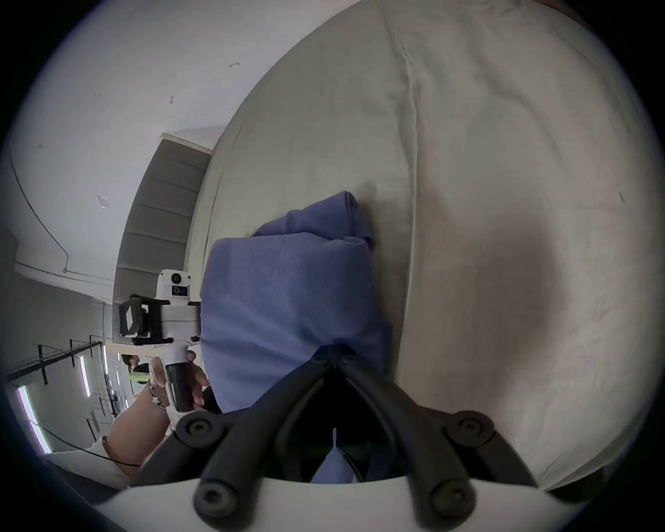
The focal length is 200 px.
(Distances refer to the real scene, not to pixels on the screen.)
The distance from the spot at pixel [174, 220] to the spot at pixel [369, 178] is 41.0 inches.
From the viewpoint of this photo, the spot at pixel [364, 94] is 5.4 inches away.
The offset in depth of the spot at pixel [284, 115] relative to the spot at pixel [369, 178] is 4.8 inches.
The spot at pixel [174, 220] sits 29.7 inches from the camera.
The spot at pixel [408, 253] sits 3.9 inches from the camera.
Straight-line distance, the spot at pixel [284, 115] to the spot at pixel [408, 253]: 11.6 inches.
The spot at pixel [388, 334] has a depth from the camera of 3.8 inches.
The camera is separated from the spot at pixel [455, 290] by 3.1 inches.
